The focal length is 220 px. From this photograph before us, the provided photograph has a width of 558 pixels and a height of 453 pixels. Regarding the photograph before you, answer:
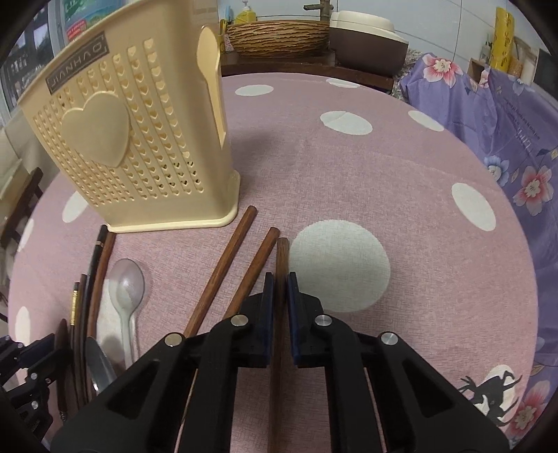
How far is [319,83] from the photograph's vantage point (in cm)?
35.3

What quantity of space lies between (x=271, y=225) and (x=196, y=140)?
0.081 metres

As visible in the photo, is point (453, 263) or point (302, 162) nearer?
point (453, 263)

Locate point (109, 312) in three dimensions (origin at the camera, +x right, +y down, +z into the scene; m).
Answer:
(-0.129, 0.067, 0.114)

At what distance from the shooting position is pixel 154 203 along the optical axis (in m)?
0.135

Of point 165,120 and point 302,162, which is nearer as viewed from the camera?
point 165,120

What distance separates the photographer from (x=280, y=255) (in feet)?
0.454

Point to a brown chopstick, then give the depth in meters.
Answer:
(282, 254), 0.139 meters

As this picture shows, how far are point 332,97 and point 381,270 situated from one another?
0.989 feet

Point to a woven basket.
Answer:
[282,37]

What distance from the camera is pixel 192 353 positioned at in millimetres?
62

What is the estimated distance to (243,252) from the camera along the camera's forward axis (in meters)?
0.144

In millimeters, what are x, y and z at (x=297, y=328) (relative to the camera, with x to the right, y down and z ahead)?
(7, 40, 75)

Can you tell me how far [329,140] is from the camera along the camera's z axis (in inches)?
8.73

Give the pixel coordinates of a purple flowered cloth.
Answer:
(505, 139)

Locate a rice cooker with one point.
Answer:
[366,41]

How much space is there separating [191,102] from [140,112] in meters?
0.028

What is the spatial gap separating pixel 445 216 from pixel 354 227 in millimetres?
99

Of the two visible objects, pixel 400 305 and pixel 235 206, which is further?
pixel 235 206

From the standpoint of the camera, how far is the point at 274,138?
0.225 metres

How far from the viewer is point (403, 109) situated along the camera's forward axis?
0.294m
